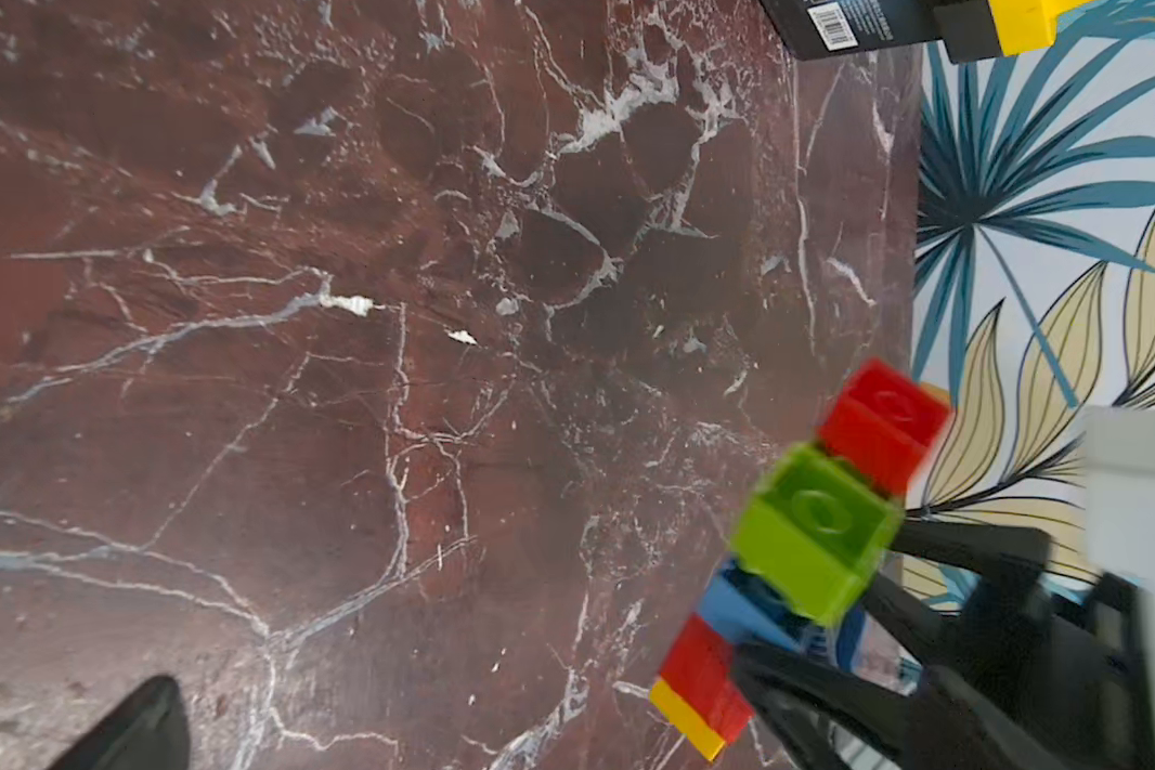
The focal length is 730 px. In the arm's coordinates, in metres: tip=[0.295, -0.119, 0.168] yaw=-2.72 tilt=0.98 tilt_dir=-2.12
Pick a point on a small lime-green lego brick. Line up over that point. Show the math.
Small lime-green lego brick: at (819, 523)
Going straight down, the gripper lands at: (94, 503)
Offset right in the picture ≈ 0.131 m
Offset up in the picture ≈ -0.008 m
Picture right, in the arm's axes = (cos(yaw), sin(yaw)) = (cos(-2.72), sin(-2.72)) = (-0.912, -0.409)
Picture up, in the arm's axes = (-sin(yaw), cos(yaw)) = (0.409, -0.912)
Move = offset right × picture right + offset up × picture up = 0.131 × (-0.912, -0.409) + (-0.008) × (0.409, -0.912) = (-0.123, -0.046) m
Target = tip + move = (0.295, -0.119) + (-0.123, -0.046) = (0.172, -0.165) m
Distance to move = √((-0.123)² + (-0.046)²) = 0.131 m
Lined up before moving (within 0.02 m)? 0.131 ≥ 0.02, so no
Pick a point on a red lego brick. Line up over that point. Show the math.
Red lego brick: at (884, 423)
Going straight down, the gripper lands at: (94, 503)
Offset right in the picture ≈ 0.181 m
Offset up in the picture ≈ 0.012 m
Picture right, in the arm's axes = (cos(yaw), sin(yaw)) = (cos(-2.72), sin(-2.72)) = (-0.912, -0.409)
Picture up, in the arm's axes = (-sin(yaw), cos(yaw)) = (0.409, -0.912)
Move = offset right × picture right + offset up × picture up = 0.181 × (-0.912, -0.409) + 0.012 × (0.409, -0.912) = (-0.160, -0.085) m
Target = tip + move = (0.295, -0.119) + (-0.160, -0.085) = (0.135, -0.204) m
Distance to move = √((-0.160)² + (-0.085)²) = 0.181 m
Lined up before moving (within 0.02 m)? 0.181 ≥ 0.02, so no
